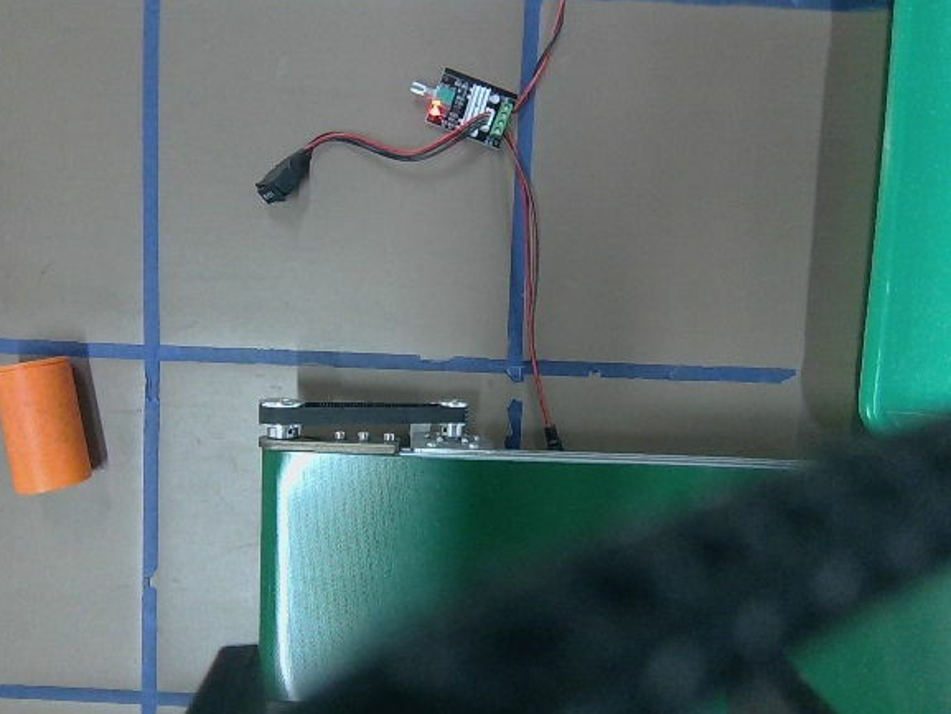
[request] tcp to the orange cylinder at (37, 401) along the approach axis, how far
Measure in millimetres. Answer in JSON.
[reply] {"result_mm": 314}
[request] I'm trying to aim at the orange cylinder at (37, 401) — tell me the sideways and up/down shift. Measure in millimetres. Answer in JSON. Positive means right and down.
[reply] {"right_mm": -257, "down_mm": -11}
